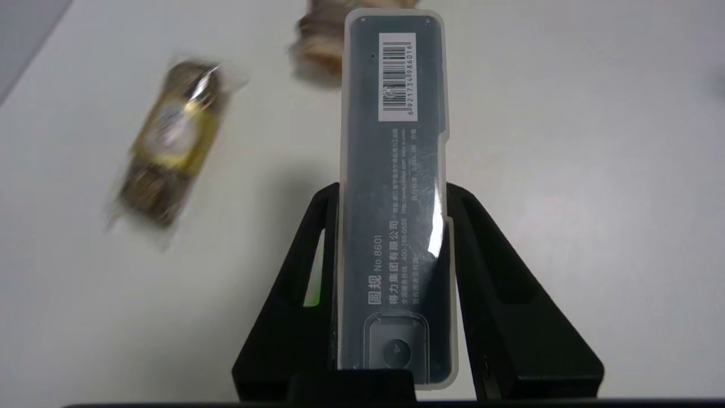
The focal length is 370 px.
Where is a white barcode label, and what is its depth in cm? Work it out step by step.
Position in the image: (396, 83)
Edges: (379, 77), (416, 77)
Size in the image = 416 - 379 = 37 px
Physical size ~ 1.1 cm
Distance = focal length * physical size / size in the image = 370 * 1.1 / 37 = 11.0 cm
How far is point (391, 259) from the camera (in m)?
0.095
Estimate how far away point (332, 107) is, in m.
0.266
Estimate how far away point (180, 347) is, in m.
0.236
